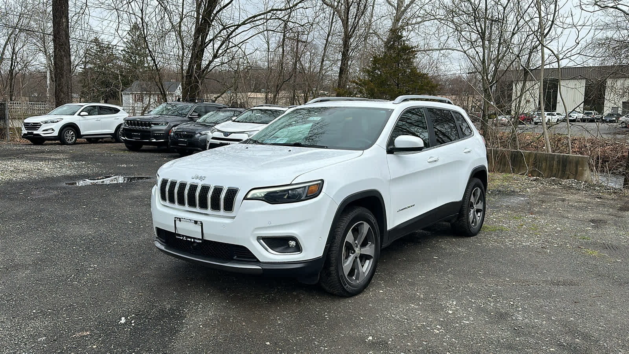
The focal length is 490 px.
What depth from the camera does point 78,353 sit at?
3.23m

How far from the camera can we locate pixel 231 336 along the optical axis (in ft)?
11.5

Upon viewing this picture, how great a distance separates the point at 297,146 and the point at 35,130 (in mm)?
15598

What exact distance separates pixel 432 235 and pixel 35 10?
24.8 m

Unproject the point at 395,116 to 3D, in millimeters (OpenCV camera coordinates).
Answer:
(821, -617, 5020)

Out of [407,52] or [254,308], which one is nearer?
[254,308]

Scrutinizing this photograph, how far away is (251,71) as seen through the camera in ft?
78.5

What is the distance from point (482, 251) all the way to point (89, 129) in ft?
54.2

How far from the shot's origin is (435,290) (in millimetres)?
4473

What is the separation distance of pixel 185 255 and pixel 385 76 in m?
15.9

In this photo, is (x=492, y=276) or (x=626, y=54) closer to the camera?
(x=492, y=276)

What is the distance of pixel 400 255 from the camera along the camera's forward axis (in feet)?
18.1

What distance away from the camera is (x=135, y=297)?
13.6ft

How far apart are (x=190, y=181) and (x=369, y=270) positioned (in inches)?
68.3

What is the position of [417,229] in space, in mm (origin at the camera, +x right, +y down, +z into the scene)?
(1084, 551, 5188)

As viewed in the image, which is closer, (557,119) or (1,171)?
(1,171)

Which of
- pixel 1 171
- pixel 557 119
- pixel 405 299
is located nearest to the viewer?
pixel 405 299

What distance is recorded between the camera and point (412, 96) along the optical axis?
5.55 m

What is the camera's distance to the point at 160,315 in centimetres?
381

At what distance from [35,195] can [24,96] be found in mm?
43852

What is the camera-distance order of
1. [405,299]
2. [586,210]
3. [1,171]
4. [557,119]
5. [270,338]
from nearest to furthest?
[270,338], [405,299], [586,210], [1,171], [557,119]

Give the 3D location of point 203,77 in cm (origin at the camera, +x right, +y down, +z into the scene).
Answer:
(-524, -470, 2330)

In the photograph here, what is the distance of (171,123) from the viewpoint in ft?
51.9
